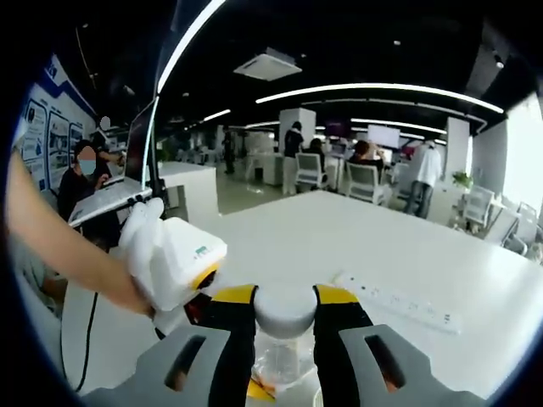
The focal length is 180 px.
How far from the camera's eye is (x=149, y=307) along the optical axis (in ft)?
0.31

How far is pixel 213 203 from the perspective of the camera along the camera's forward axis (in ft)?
6.35

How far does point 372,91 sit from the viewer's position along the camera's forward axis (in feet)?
11.71

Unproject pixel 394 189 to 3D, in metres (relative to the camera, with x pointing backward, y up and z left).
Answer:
(-2.403, 0.276, -1.749)

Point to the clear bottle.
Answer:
[281,366]

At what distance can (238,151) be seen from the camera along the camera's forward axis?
4983 mm

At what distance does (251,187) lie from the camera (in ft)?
13.59

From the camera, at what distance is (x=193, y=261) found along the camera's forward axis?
0.328 ft

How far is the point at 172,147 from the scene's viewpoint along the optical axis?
4129 mm

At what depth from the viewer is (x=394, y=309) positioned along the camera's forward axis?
23.4 centimetres

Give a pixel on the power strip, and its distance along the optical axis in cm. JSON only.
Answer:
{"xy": [399, 307], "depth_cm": 23.6}

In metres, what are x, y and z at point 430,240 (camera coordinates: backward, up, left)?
(-0.453, -0.114, -0.511)

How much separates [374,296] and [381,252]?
17.6cm

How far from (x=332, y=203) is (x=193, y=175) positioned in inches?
58.83

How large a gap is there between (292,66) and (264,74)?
1.977ft

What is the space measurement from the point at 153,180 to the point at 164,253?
1.730 feet

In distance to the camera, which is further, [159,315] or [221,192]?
[221,192]

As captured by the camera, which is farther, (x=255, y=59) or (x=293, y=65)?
(x=293, y=65)

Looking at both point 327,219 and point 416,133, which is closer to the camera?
point 327,219
